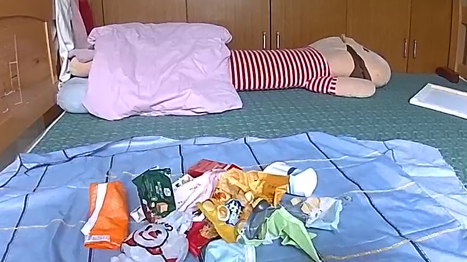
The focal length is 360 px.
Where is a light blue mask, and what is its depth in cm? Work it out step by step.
Pixel: (228, 258)
Opposite edges: (203, 259), (256, 259)
Span in the image = 256 - 203 = 53 px
Real span ≈ 6.9 cm
Distance from the camera = focal length · real span / span in the image = 360 · 6.9 / 53 = 46.9 cm
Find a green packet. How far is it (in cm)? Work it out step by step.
Pixel: (153, 190)
Opposite edges: (139, 199), (172, 187)
Span in the image = √((172 - 139)² + (199 - 187)²) = 35 px
Real span ≈ 5.1 cm
Distance from the camera = focal length · real span / span in the image = 360 · 5.1 / 35 = 52.5 cm
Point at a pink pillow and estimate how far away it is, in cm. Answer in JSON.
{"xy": [162, 69], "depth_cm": 112.6}
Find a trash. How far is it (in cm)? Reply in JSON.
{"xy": [220, 210], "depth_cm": 52.1}
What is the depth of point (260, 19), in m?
1.543
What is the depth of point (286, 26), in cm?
155.7
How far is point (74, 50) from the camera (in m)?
1.221
